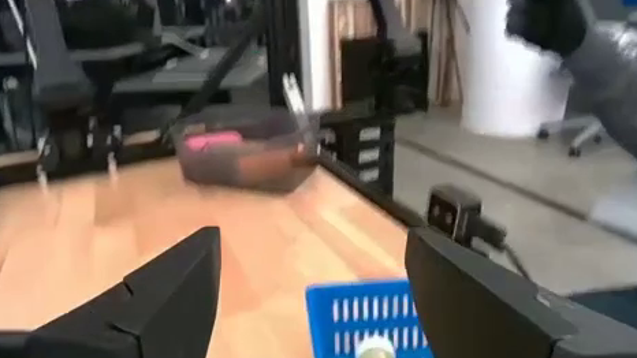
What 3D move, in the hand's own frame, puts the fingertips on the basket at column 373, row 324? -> 70 mm to the right, 175 mm down and 184 mm forward
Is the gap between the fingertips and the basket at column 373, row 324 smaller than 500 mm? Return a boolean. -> true
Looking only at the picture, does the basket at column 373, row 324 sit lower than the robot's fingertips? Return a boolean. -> true
